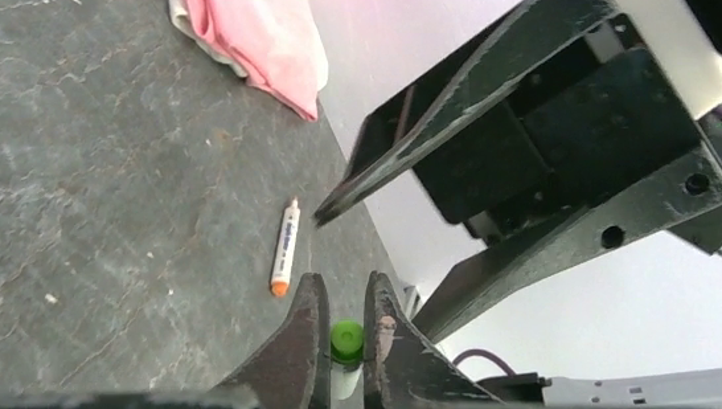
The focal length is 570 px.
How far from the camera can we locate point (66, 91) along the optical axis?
11.96 inches

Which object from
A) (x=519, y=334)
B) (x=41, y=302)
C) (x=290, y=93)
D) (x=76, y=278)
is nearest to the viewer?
(x=41, y=302)

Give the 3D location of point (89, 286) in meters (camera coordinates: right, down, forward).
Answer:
(-0.131, 0.040, 0.273)

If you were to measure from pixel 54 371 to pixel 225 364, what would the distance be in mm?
120

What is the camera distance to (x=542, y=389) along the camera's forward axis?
435mm

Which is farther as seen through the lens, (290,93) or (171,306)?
(290,93)

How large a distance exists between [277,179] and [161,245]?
180 millimetres

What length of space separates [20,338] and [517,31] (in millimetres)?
226

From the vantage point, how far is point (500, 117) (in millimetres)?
212

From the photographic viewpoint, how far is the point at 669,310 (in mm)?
695

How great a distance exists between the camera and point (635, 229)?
0.196 m

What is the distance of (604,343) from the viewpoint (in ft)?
2.380

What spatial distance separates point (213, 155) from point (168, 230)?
92 millimetres

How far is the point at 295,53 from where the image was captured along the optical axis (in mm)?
555

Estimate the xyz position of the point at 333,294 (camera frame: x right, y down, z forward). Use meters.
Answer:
(-0.006, 0.020, 0.124)

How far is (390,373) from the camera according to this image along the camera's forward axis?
8.2 centimetres

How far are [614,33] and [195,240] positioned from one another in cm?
26.7

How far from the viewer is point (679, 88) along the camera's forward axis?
0.204 m

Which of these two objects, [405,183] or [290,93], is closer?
[290,93]

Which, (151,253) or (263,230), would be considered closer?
(151,253)

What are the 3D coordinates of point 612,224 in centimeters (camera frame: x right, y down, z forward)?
(8.6, 0.7, 19.5)

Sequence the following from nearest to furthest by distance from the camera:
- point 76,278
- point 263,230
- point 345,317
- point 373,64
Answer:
point 345,317
point 76,278
point 263,230
point 373,64

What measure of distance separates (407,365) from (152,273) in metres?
0.262
